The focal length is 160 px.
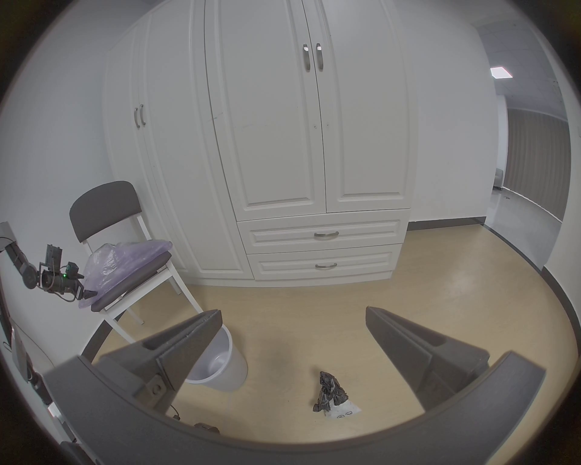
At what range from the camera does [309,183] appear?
0.59 metres

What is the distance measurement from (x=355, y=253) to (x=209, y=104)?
2.962 feet

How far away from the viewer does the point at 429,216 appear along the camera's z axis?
1186mm

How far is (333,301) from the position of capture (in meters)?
0.76

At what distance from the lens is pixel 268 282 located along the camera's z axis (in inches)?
34.72

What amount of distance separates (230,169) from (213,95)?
0.994ft

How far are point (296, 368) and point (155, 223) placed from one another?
1015 millimetres

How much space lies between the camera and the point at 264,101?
1.481 feet

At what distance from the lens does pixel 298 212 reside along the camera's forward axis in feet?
2.14

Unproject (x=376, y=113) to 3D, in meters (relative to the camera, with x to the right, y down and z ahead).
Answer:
(0.311, -0.433, 0.438)

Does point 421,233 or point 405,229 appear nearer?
point 405,229

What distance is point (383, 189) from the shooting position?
0.58 m

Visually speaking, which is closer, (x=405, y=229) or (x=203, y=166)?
(x=203, y=166)

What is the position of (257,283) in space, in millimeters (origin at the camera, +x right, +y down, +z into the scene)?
(-192, 296, 891)

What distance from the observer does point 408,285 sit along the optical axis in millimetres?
753

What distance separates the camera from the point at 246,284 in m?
0.91

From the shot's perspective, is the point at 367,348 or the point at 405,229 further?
the point at 405,229

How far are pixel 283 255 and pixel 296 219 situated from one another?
0.20 metres

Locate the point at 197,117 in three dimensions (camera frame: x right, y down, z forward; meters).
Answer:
(-0.367, -0.457, 0.474)

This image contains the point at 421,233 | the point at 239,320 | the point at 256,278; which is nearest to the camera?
the point at 239,320

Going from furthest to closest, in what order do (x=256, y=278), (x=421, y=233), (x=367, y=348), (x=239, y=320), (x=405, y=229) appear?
(x=421, y=233) > (x=256, y=278) > (x=239, y=320) > (x=405, y=229) > (x=367, y=348)

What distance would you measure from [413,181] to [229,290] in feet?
3.71

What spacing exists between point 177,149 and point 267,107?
424 mm
